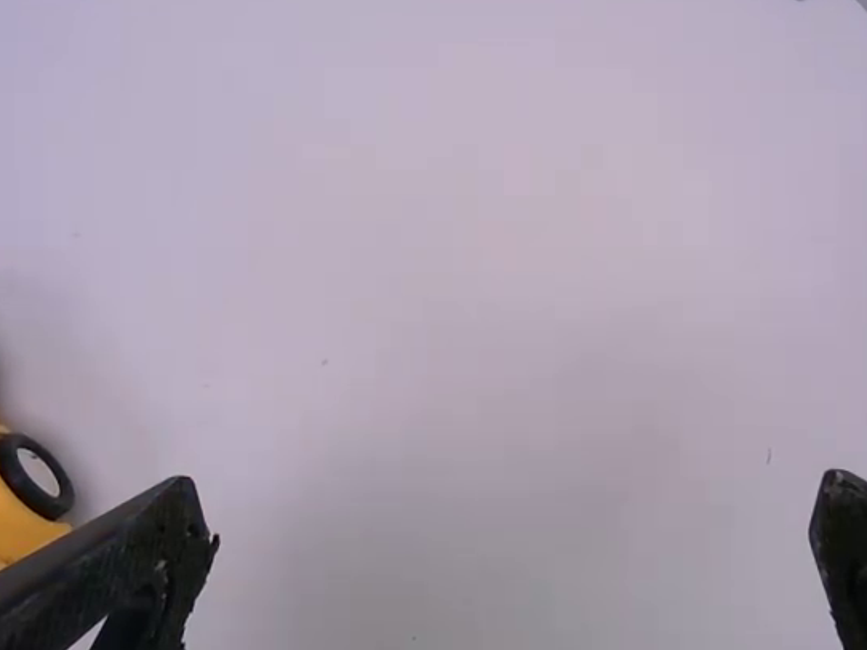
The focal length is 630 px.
how far to the dark wheel at (32, 473) from the fingertips
Measure in inches. Return JSON. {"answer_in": 5.8}
